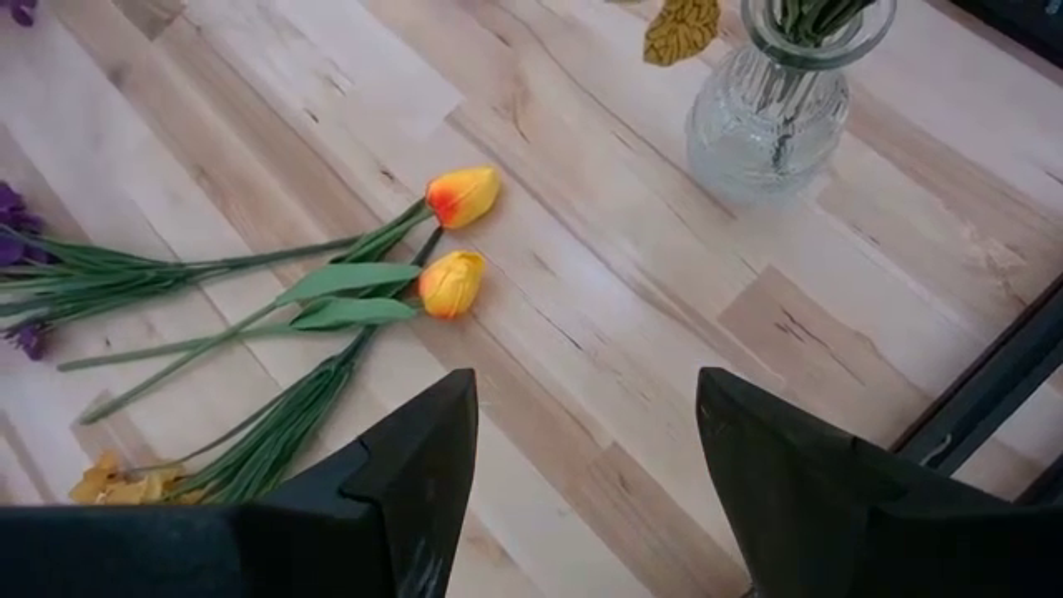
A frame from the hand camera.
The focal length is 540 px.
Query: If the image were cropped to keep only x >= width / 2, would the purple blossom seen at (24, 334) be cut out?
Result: Yes
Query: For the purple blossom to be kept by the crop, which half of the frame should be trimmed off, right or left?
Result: Right
